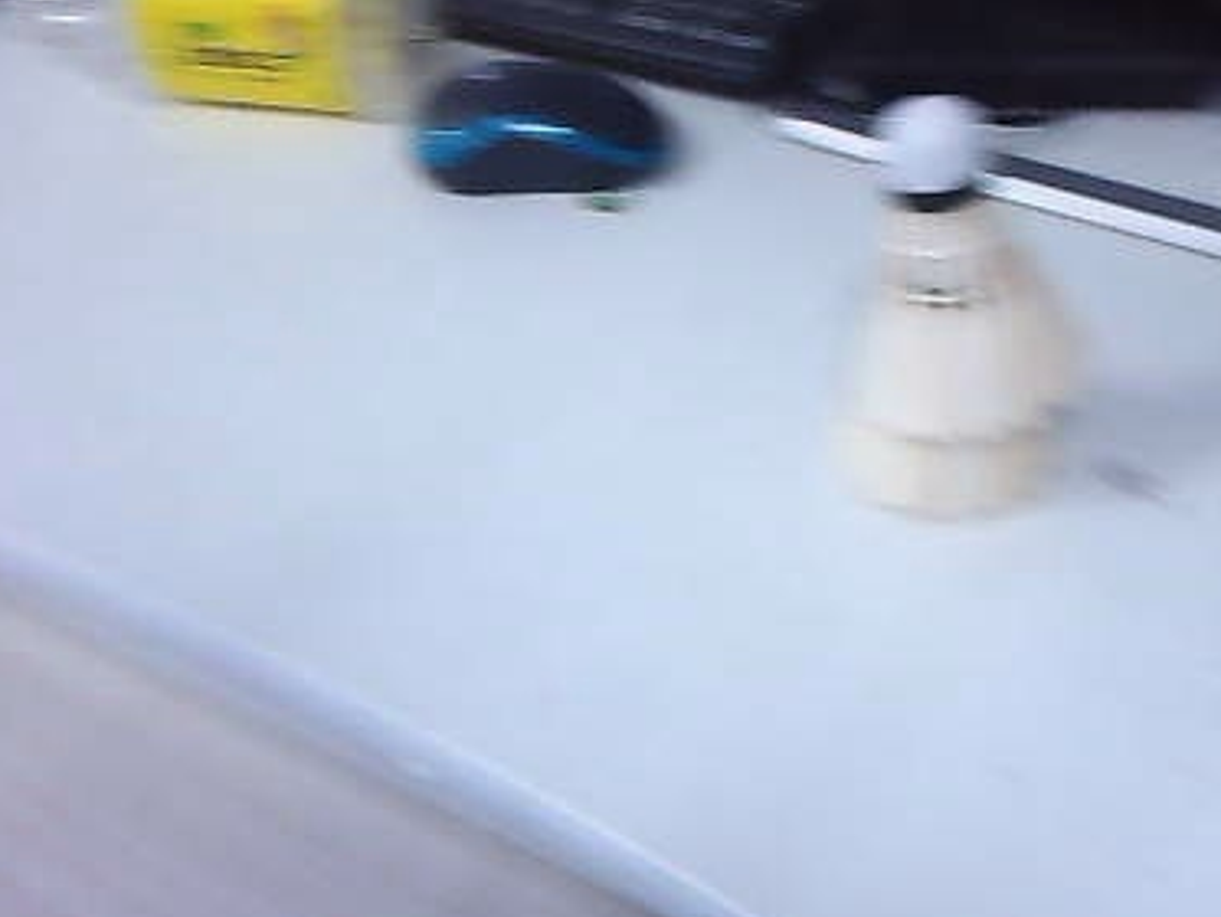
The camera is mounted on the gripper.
Compared with the shuttlecock, the blue mouse sits to the left in the photo.
Vertical direction of the shuttlecock from the blue mouse in the frame: down
